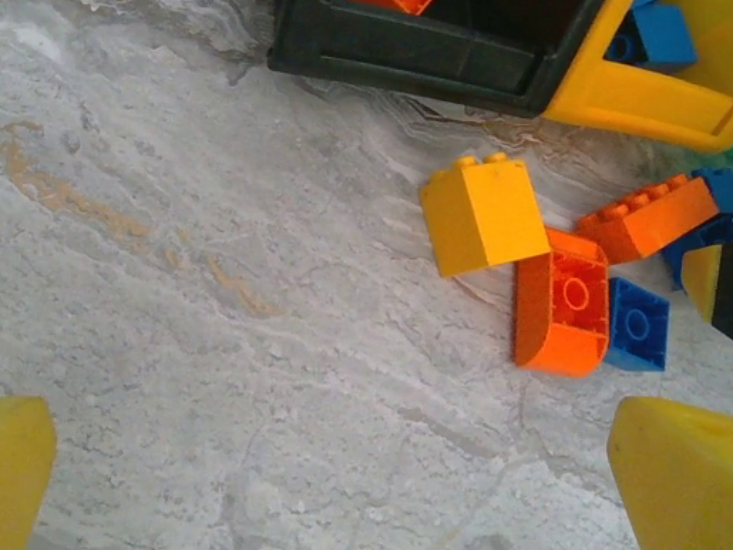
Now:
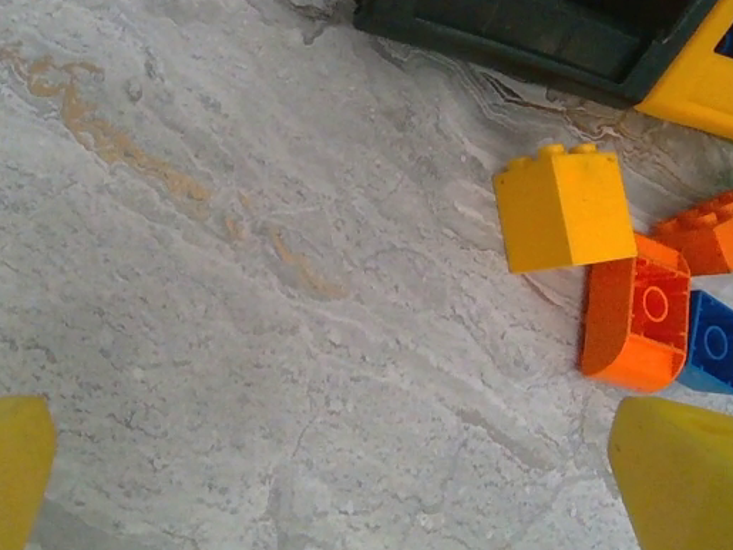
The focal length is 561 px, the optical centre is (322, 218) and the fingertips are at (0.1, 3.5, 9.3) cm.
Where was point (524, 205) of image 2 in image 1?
[446, 214]
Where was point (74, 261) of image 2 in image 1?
[25, 302]
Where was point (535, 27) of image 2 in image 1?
[437, 53]
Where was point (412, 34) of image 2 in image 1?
[322, 70]
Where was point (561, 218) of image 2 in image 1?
[475, 223]
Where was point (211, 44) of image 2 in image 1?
[141, 94]
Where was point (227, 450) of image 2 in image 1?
[179, 463]
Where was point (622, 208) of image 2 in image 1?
[533, 209]
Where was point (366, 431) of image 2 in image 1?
[311, 434]
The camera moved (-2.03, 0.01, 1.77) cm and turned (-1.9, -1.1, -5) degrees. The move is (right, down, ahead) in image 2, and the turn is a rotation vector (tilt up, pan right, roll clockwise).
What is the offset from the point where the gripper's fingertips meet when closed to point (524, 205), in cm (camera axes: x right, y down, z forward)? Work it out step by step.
Match in image 1: (446, 214)
Lens distortion: small
With the camera's turn undone = (446, 214) rotated by (1.9, 1.1, 5) degrees = (458, 207)
Disparity in x = 458 − 524 = -66 px
Pixels from centre = 458 − 322 = 136 px
Depth = (focal length × move right − pixels from centre × move ahead) / disparity = (561 × (-2.03) − 136 × 1.77) / (-66) = (-1138.83 − 240.72) / (-66) = -1379.55 / (-66) = 20.9 cm
Right of the camera = (x − centre x) × depth / focal length = (524 − 322) × 20.9 / 561 = 7.5 cm
Down from the camera = (y − centre y) × depth / focal length = (205 − 218) × 20.9 / 561 = -0.5 cm
Offset = (right, down, depth) − fingertips = (7.5, -0.5, 20.9) − (0.1, 3.5, 9.3) = (7.4, -4.0, 11.6) cm
Is that point where the fingertips would close? no
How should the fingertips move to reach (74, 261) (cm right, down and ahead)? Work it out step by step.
Match in image 1: (25, 302)
Lens distortion: small
With the camera's turn undone = (25, 302) rotated by (1.9, 1.1, 5) degrees = (34, 257)
Disparity in x = 34 − 74 = -40 px
Pixels from centre = 34 − 322 = -288 px
Depth = (focal length × move right − pixels from centre × move ahead) / disparity = (561 × (-2.03) − (-288) × 1.77) / (-40) = (-1138.83 − (-509.76)) / (-40) = -629.07 / (-40) = 15.7 cm
Right of the camera = (x − centre x) × depth / focal length = (74 − 322) × 15.7 / 561 = -6.9 cm
Down from the camera = (y − centre y) × depth / focal length = (261 − 218) × 15.7 / 561 = 1.2 cm
Offset = (right, down, depth) − fingertips = (-6.9, 1.2, 15.7) − (0.1, 3.5, 9.3) = (-7.0, -2.3, 6.4) cm
Is that point where the fingertips would close? no
